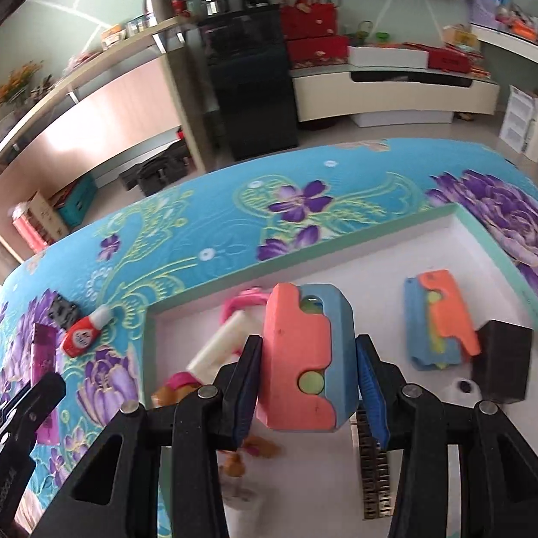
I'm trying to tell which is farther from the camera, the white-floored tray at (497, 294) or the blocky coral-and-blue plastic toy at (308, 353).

The white-floored tray.

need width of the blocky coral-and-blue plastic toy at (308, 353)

Approximately 4.0 centimeters.

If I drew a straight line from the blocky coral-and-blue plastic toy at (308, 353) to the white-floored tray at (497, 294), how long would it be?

Approximately 18.2 centimeters.

